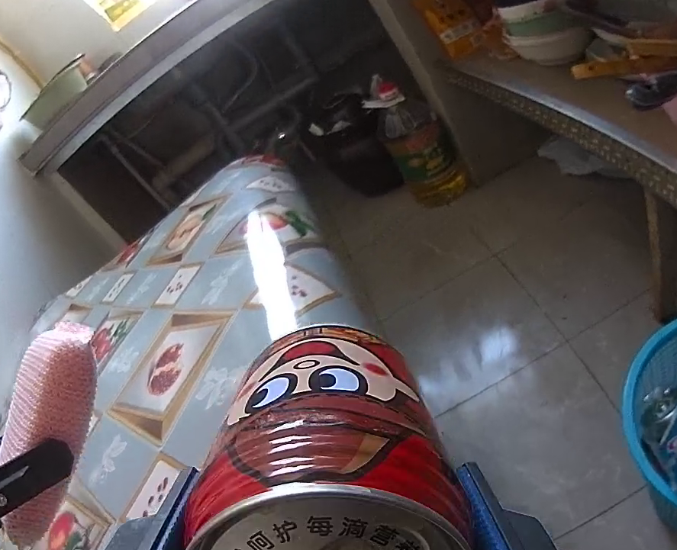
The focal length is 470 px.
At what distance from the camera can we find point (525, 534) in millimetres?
77

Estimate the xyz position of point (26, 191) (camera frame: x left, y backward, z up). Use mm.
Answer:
(807, -1027, 254)

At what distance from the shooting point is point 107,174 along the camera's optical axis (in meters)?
1.410

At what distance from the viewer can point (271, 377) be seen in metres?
0.119

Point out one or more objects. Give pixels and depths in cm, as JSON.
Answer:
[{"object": "sponge", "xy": [49, 422], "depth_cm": 16.2}, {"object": "red drink can", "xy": [330, 461], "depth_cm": 8.0}, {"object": "oil bottle", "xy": [421, 149], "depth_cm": 110.7}]

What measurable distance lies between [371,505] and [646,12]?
2.359 feet

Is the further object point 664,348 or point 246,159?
point 246,159

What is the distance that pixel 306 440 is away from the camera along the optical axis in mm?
86

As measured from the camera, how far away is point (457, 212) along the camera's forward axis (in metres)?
1.152

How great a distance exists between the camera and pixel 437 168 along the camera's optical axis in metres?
1.139

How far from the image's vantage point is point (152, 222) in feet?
5.087

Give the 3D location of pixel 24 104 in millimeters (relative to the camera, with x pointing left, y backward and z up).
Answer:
(983, -1192, 596)

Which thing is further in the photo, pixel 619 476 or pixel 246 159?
pixel 246 159

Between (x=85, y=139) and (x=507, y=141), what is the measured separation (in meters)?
1.098

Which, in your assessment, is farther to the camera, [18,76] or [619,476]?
[18,76]

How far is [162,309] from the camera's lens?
51.3 cm

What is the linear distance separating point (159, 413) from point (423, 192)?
37.55 inches

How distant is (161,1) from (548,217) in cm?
140.0
